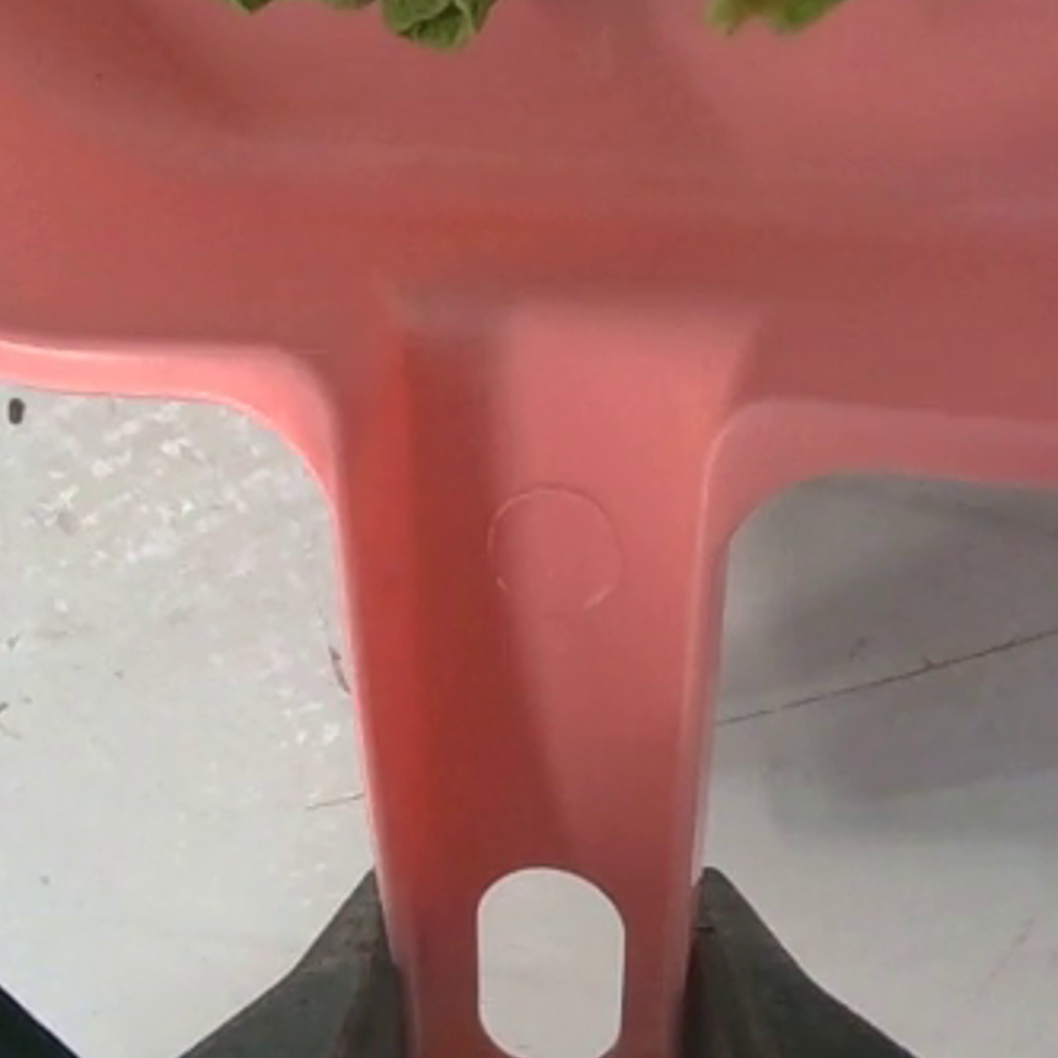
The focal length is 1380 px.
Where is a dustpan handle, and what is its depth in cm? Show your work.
Position in the image: (533, 543)
Endpoints: (369, 766), (699, 792)
Size in pixels = √((699 − 369)² + (792 − 766)²) = 331 px
Actual size ≈ 2.5 cm
Distance = focal length × actual size ÷ size in pixels = 1380 × 2.5 ÷ 331 = 10.4 cm
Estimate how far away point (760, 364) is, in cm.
9.2
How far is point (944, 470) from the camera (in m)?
0.089
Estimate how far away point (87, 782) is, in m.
0.193
